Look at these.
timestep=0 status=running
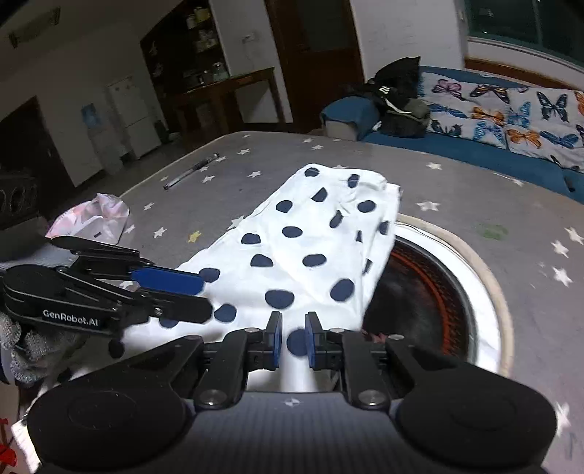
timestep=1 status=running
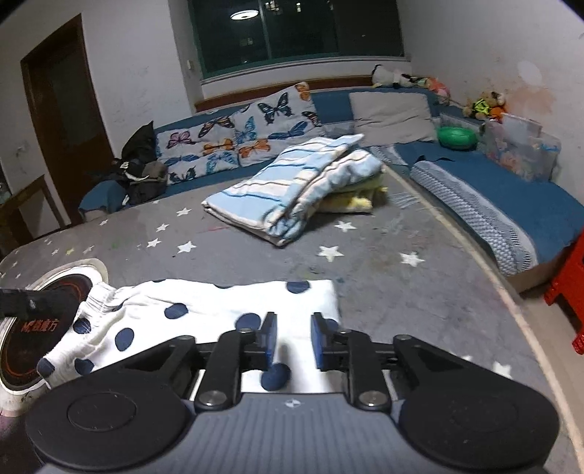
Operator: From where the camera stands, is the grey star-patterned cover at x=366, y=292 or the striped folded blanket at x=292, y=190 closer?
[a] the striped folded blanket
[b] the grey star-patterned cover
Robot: [b]
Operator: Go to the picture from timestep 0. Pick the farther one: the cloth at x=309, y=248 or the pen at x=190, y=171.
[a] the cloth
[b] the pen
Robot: [b]
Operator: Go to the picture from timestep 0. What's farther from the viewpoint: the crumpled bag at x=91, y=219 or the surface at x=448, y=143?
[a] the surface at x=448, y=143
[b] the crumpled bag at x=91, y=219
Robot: [a]
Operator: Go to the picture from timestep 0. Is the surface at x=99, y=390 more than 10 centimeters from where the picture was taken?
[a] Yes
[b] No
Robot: [b]
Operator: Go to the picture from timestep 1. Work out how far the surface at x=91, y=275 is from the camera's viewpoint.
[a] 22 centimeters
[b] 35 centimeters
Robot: [b]
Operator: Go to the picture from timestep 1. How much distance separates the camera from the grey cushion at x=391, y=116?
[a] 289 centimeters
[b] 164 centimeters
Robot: [b]
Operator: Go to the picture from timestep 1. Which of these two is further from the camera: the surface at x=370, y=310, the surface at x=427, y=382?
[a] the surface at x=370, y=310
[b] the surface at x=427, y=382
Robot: [a]
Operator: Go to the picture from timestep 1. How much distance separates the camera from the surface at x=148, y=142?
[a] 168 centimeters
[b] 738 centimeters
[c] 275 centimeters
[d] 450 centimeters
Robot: [a]
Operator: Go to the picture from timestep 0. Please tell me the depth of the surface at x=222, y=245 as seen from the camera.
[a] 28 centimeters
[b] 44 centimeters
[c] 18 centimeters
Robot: [a]
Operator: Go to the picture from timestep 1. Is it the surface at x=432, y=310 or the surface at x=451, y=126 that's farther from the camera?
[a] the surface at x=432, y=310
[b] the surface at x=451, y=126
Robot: [b]
